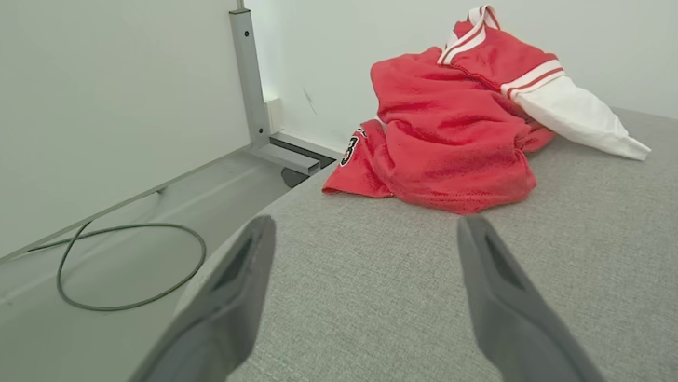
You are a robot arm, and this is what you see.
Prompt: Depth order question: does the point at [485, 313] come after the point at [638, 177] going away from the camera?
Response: No

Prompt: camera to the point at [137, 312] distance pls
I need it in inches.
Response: 29.7

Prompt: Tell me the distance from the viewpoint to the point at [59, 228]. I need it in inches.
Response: 31.4

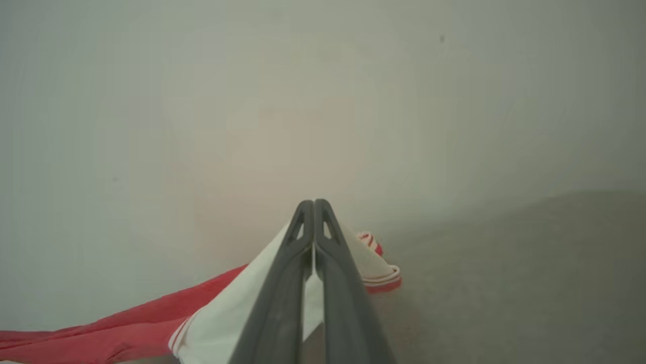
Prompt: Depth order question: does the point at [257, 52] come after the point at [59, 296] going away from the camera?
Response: No

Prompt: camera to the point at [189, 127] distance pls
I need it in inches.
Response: 16.1

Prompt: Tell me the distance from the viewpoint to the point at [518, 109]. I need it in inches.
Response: 14.0

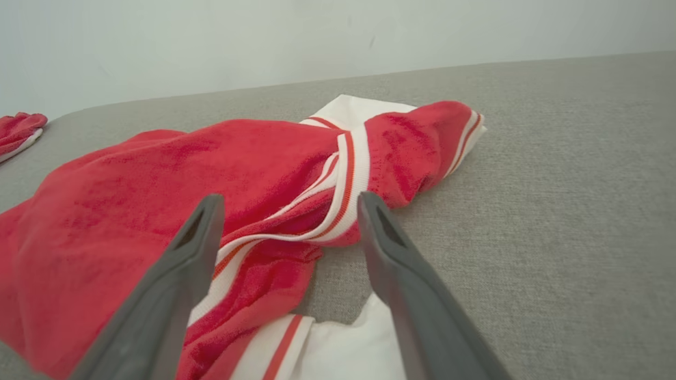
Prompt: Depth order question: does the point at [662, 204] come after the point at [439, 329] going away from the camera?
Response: Yes

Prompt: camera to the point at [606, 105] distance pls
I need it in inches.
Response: 10.9

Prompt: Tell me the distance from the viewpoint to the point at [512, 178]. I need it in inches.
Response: 8.7

